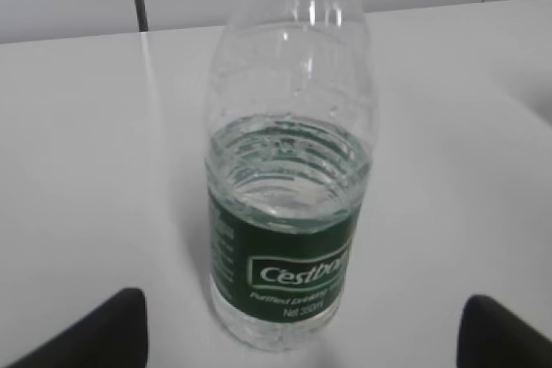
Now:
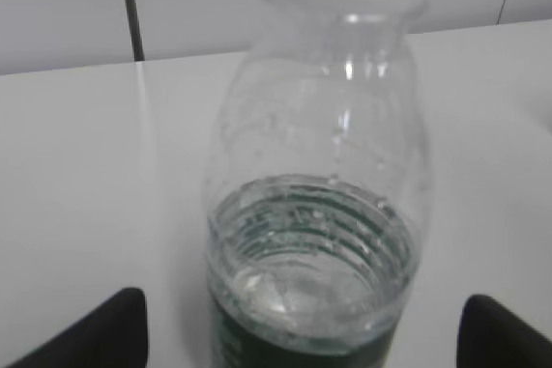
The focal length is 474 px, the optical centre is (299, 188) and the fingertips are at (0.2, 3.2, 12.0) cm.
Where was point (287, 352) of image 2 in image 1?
[268, 231]
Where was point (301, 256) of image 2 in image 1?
[285, 181]
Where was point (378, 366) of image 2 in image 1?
[340, 253]
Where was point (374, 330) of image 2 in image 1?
[336, 217]
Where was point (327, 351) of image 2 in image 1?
[299, 230]
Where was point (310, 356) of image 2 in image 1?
[286, 234]
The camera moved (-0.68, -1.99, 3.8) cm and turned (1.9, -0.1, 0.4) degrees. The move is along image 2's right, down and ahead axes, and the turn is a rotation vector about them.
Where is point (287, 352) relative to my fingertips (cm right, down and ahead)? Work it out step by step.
Match in image 1: (268, 231)
Lens distortion: small
Corrected for the turn = (268, 231) rotated by (-1.9, 0.1, -0.4) degrees = (269, 247)
Shift in y = 247 − 352 = -105 px
Pixels from centre = 247 − 188 = 59 px
Depth = (focal length × move down − pixels from centre × move ahead) ÷ shift = (474 × (-1.99) − 59 × 3.8) ÷ (-105) = (-943.26 − 224.2) ÷ (-105) = -1167.46 ÷ (-105) = 11.1 cm
Right of the camera = (x − centre x) × depth ÷ focal length = (287 − 299) × 11.1 ÷ 474 = -0.3 cm
Down from the camera = (y − centre y) × depth ÷ focal length = (352 − 188) × 11.1 ÷ 474 = 3.8 cm
From the fingertips = (right, down, depth) − fingertips = (-0.3, 3.8, 11.1) − (0.2, 3.2, 12.0) = (-0.5, 0.6, -0.9) cm
Would closing now pinch that exact spot? yes
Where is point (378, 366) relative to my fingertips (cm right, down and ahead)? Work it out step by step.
Match in image 1: (340, 253)
Lens distortion: small
Corrected for the turn = (340, 253) rotated by (-1.9, 0.1, -0.4) degrees = (342, 269)
Shift in y = 269 − 366 = -97 px
Pixels from centre = 269 − 188 = 81 px
Depth = (focal length × move down − pixels from centre × move ahead) ÷ shift = (474 × (-1.99) − 81 × 3.8) ÷ (-97) = (-943.26 − 307.8) ÷ (-97) = -1251.06 ÷ (-97) = 12.9 cm
Right of the camera = (x − centre x) × depth ÷ focal length = (378 − 299) × 12.9 ÷ 474 = 2.1 cm
Down from the camera = (y − centre y) × depth ÷ focal length = (366 − 188) × 12.9 ÷ 474 = 4.8 cm
From the fingertips = (right, down, depth) − fingertips = (2.1, 4.8, 12.9) − (0.2, 3.2, 12.0) = (1.9, 1.6, 0.9) cm
Would closing now pinch that exact spot? no
